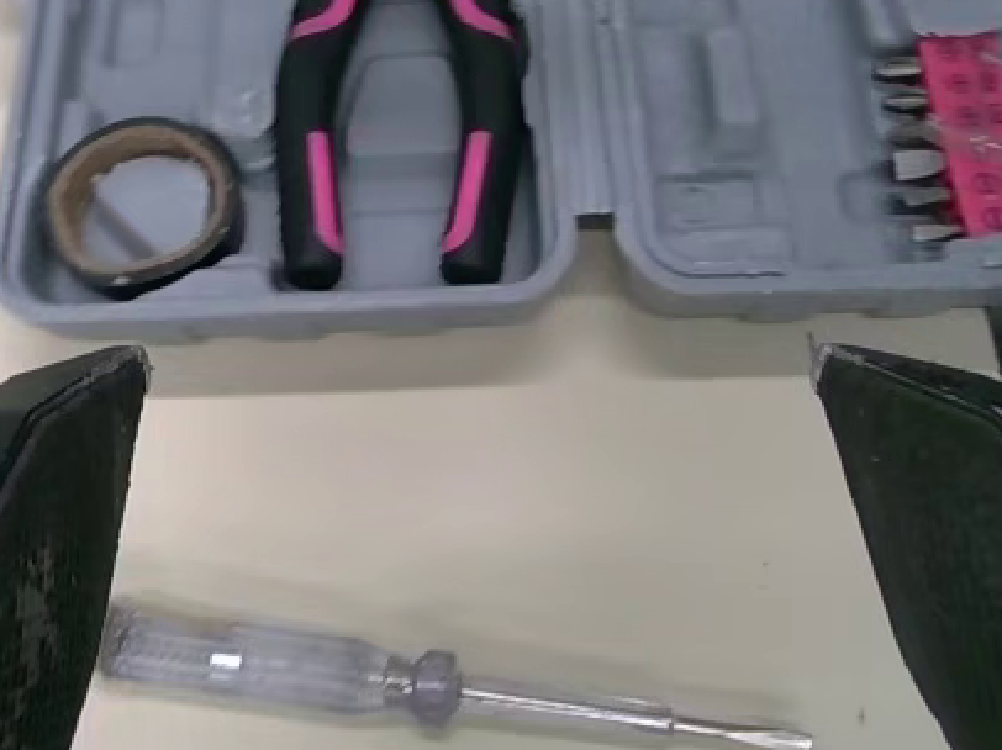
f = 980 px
Q1. Jaw opening for the black tape roll, in millimeters?
A1. 42mm

Q2. How far does the black tape roll lie from the point of view of this shot, in millimeters?
A2. 216mm

